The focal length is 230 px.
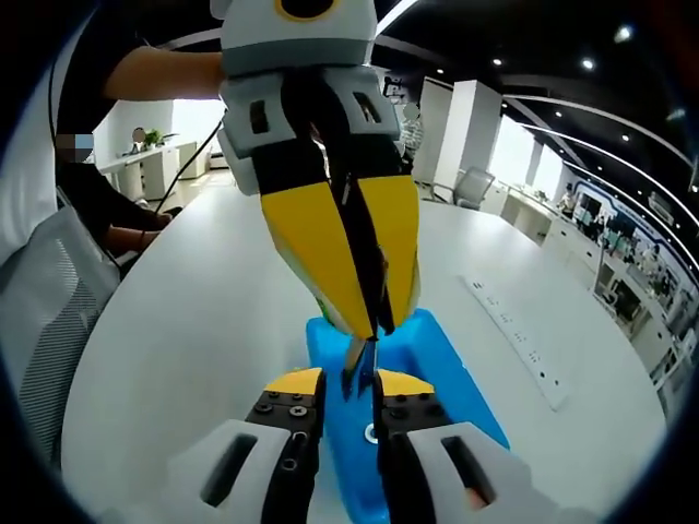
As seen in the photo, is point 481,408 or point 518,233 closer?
point 481,408

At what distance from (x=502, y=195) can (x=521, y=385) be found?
2.946m

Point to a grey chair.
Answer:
(55, 317)

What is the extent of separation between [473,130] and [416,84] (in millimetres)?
2600

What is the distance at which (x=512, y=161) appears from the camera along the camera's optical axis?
3.739 meters

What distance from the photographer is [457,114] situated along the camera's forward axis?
3160 millimetres

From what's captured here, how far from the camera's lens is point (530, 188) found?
12.194 feet

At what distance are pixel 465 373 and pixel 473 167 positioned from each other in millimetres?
2640

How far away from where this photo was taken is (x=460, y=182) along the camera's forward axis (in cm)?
224.8

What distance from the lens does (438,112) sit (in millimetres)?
3522

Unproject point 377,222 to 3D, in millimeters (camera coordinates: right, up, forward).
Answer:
(8, 13, 67)

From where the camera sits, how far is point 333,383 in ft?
0.628

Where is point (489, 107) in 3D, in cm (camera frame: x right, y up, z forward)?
(246.8, 283.9, 280.6)

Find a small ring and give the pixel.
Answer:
[371,436]

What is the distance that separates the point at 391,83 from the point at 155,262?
1.980 meters

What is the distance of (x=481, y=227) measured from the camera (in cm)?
66.6

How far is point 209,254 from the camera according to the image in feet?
1.051

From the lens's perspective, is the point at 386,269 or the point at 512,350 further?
the point at 512,350

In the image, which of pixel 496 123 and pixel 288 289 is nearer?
pixel 288 289
